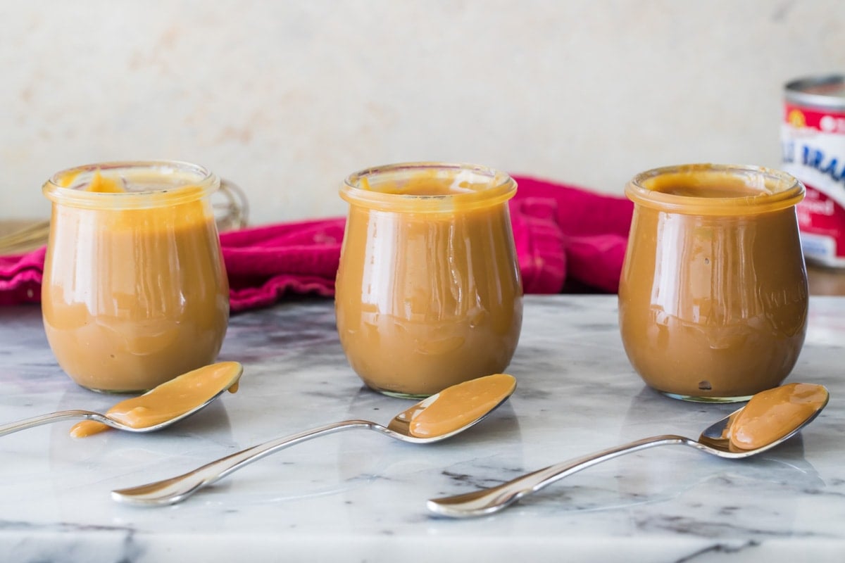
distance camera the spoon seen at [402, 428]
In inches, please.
22.2
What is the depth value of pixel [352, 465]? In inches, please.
21.5
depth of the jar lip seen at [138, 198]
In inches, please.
23.3
